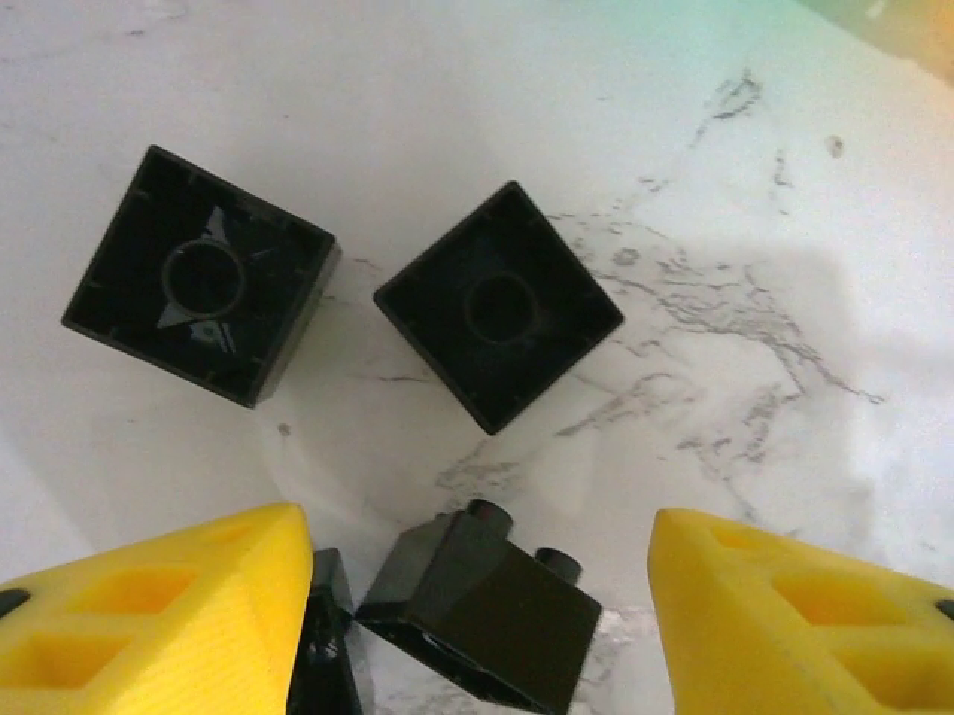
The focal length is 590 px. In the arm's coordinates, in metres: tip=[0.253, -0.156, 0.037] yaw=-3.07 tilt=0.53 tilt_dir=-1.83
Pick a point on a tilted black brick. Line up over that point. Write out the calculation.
Tilted black brick: at (477, 611)
Going straight down, the gripper lands at: (479, 533)
Error right in the picture ≈ -0.001 m
Error up in the picture ≈ -0.011 m
Picture right, in the arm's axes = (cos(yaw), sin(yaw)) = (cos(-3.07), sin(-3.07)) = (-0.997, -0.072)
Picture up, in the arm's axes = (-sin(yaw), cos(yaw)) = (0.072, -0.997)
Move = error right * picture right + error up * picture up = -0.001 * (-0.997, -0.072) + (-0.011) * (0.072, -0.997) = (0.000, 0.011) m
Target = tip + move = (0.253, -0.156) + (0.000, 0.011) = (0.253, -0.145) m
Distance to move = sqrt(0.000^2 + 0.011^2) = 0.011 m
Lined up already (within 0.02 m)? 0.011 < 0.02, so yes
